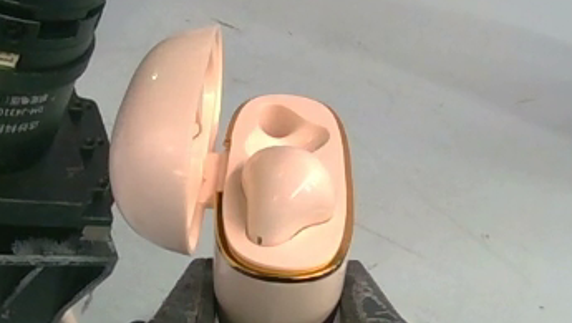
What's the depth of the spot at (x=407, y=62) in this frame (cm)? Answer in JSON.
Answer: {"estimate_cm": 45.1}
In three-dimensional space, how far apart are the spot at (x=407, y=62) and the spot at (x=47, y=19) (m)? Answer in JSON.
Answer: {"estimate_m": 0.304}
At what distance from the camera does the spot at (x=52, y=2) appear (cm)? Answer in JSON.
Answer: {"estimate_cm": 17.8}
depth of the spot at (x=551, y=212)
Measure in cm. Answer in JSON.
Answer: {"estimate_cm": 37.2}
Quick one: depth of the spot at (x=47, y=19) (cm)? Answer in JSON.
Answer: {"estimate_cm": 18.1}
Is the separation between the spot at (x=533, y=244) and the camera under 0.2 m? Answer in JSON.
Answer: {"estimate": false}
